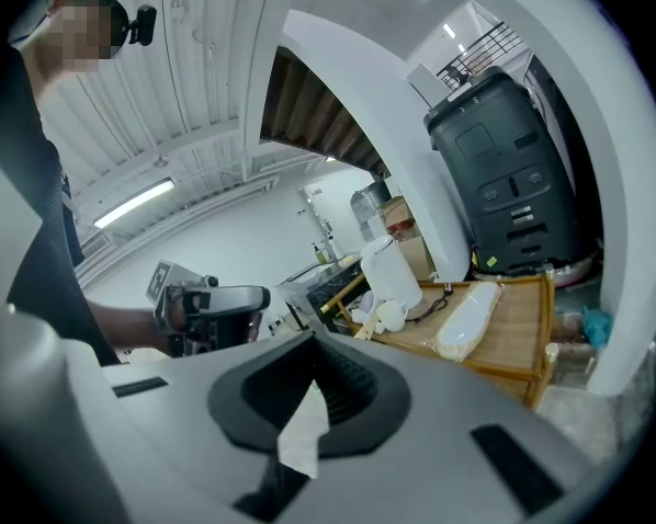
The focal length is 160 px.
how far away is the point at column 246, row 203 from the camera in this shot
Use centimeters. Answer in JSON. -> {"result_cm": 307.3}
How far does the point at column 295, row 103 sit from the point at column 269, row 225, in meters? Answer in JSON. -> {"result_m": 2.253}
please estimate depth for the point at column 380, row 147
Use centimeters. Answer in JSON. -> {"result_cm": 76.8}
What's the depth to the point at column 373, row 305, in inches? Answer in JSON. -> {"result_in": 25.5}
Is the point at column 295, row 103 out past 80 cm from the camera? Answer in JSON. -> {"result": true}
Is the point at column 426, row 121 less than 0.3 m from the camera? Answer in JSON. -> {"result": false}
